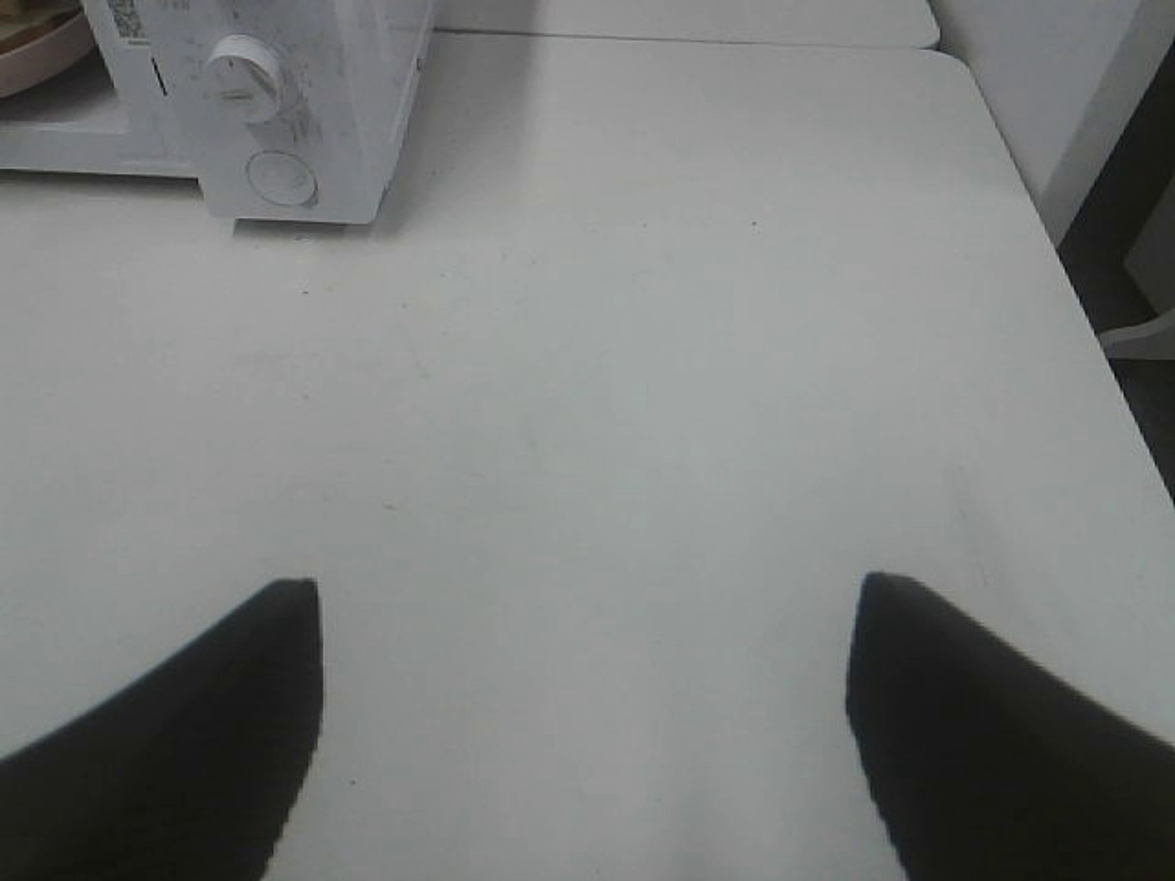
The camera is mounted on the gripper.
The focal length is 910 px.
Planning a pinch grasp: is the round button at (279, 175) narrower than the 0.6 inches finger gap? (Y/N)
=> N.
